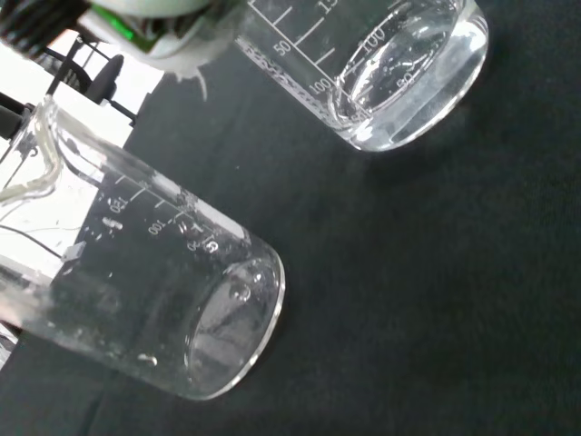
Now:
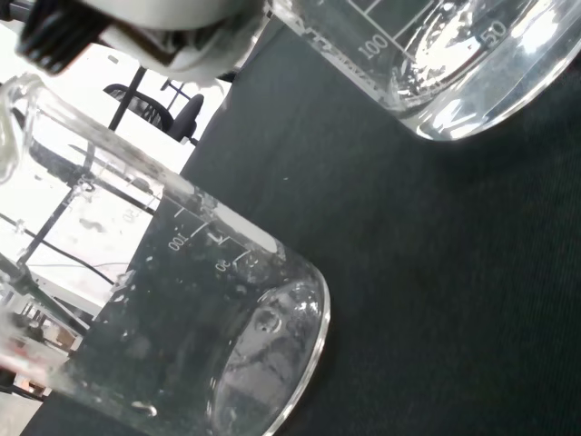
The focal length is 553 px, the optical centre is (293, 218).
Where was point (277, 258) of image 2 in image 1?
[244, 242]
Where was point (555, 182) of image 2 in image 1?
[445, 190]
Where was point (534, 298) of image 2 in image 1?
[428, 271]
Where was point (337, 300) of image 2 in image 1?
[289, 273]
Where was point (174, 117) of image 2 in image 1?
[92, 78]
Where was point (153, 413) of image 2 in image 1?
[155, 363]
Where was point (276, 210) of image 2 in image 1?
[229, 195]
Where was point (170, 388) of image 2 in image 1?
[166, 344]
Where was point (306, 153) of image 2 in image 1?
[254, 144]
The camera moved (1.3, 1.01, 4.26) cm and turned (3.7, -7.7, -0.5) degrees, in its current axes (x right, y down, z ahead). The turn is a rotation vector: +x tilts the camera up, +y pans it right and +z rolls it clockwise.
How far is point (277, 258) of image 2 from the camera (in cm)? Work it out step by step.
In image 1: (244, 242)
Lens distortion: small
Without the rotation = (244, 242) rotated by (-3.7, 7.7, 0.5) degrees = (318, 278)
Disparity in x = 318 - 277 = 41 px
Pixels from centre = 318 - 293 = 25 px
Depth = (focal length × move right - pixels from centre × move ahead) / disparity = (553 × 1.3 - 25 × 4.26) / 41 = (718.9 - 106.5) / 41 = 612.4 / 41 = 14.9 cm
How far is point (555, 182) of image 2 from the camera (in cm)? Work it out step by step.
In image 1: (445, 190)
Lens distortion: small
Without the rotation = (445, 190) rotated by (-3.7, 7.7, 0.5) degrees = (528, 227)
Disparity in y = 227 - 182 = 45 px
Pixels from centre = 227 - 218 = 9 px
Depth = (focal length × move down - pixels from centre × move ahead) / disparity = (553 × 1.01 - 9 × 4.26) / 45 = (558.53 - 38.34) / 45 = 520.19 / 45 = 11.6 cm
